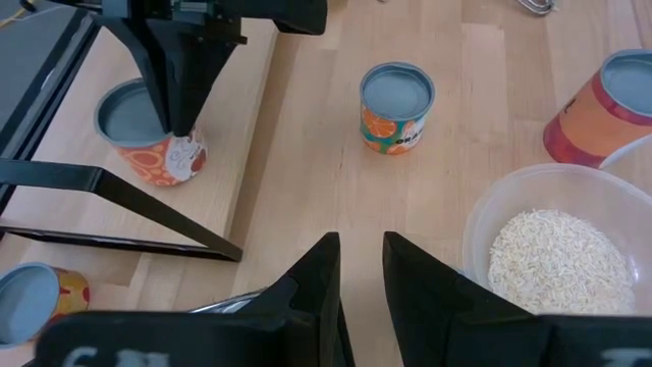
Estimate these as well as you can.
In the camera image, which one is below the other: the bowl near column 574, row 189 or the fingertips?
the fingertips

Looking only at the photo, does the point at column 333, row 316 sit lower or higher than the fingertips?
lower

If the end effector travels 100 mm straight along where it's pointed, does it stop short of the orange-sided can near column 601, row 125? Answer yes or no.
yes

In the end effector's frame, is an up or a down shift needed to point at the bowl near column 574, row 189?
down

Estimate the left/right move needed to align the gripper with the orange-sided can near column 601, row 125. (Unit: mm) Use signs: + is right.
+203

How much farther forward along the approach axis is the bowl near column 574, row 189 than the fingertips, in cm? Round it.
15

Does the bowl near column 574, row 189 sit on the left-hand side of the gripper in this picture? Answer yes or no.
no

